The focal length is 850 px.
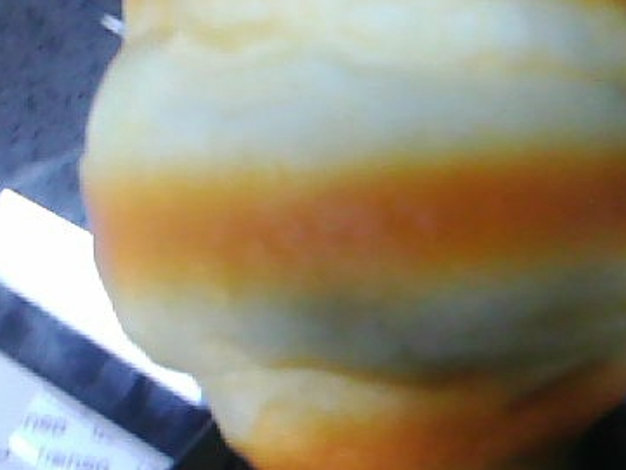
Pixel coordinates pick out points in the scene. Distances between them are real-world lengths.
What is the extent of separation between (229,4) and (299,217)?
21mm

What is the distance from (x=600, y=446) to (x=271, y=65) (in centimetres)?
5.5

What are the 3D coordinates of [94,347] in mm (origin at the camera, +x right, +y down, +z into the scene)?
(-52, 27, 215)

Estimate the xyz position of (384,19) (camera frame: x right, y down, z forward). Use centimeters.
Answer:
(0.6, -1.8, 7.1)

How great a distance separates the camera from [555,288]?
0.07 m

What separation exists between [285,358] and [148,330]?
14 millimetres

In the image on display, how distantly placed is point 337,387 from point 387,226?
0.01 meters

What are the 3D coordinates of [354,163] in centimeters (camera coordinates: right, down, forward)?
(0.3, -0.6, 6.8)

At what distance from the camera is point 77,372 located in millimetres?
213

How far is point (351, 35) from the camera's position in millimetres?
71

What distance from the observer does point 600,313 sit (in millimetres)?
74

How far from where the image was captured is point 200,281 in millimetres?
72

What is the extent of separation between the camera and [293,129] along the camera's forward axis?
0.07 meters

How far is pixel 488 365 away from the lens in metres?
0.07

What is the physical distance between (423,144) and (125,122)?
0.089 ft

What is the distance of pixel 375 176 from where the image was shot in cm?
6.8

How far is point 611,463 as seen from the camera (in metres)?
0.09

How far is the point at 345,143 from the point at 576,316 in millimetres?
25
